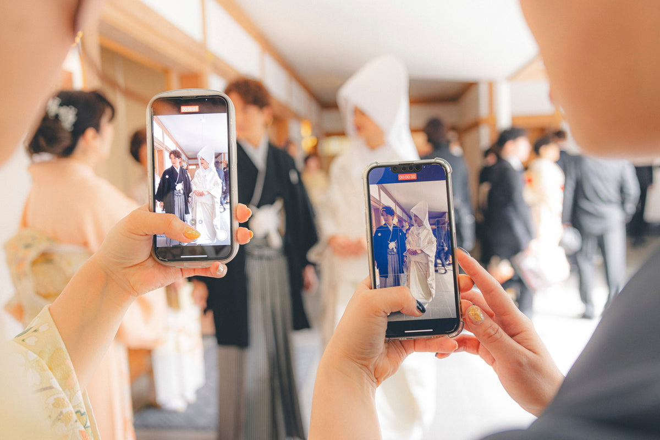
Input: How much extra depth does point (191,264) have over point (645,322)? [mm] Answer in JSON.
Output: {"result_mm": 210}
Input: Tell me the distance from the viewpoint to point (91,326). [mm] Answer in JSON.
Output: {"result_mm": 382}
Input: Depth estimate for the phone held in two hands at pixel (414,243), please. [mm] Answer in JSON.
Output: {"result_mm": 394}
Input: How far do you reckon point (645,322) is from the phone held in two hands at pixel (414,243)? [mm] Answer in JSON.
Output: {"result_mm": 207}
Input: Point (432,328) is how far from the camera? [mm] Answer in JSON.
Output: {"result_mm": 395}
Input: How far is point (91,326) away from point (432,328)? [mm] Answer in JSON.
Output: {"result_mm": 282}
